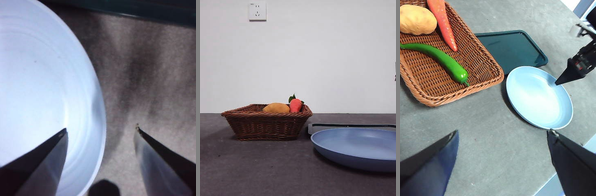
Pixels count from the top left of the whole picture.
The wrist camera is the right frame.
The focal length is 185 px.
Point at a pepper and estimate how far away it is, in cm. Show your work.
Pixel: (437, 58)
Opposite edges: (410, 43), (467, 77)
Apparent size = sqrt((467 - 410)^2 + (77 - 43)^2) = 66 px
True size ≈ 14.1 cm
Distance = focal length * true size / apparent size = 185 * 14.1 / 66 = 39.5 cm
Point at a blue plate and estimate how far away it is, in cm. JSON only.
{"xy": [562, 118], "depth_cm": 48.9}
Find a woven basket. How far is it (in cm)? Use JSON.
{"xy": [488, 73], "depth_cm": 43.7}
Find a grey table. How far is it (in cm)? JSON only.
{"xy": [493, 143], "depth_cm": 37.1}
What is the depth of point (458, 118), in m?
0.37
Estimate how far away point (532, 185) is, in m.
0.36
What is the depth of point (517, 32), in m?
0.64
